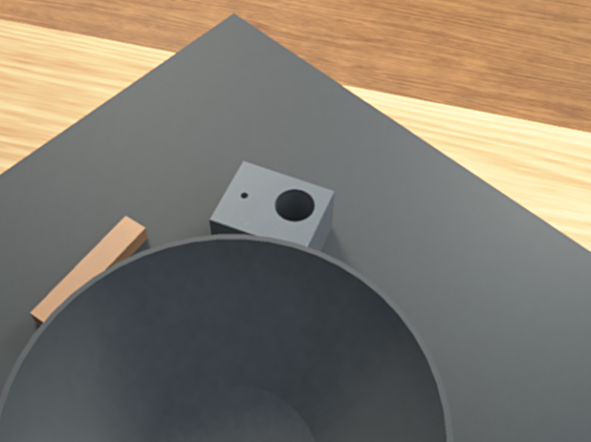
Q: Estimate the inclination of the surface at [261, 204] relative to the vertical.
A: 90 deg.
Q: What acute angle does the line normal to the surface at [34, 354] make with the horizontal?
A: 20 deg.
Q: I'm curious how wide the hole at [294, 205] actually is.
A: 0.026m.
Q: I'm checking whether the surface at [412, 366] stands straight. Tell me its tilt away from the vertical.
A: 31 deg.
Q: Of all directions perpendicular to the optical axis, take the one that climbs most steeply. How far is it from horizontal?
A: 34 deg.
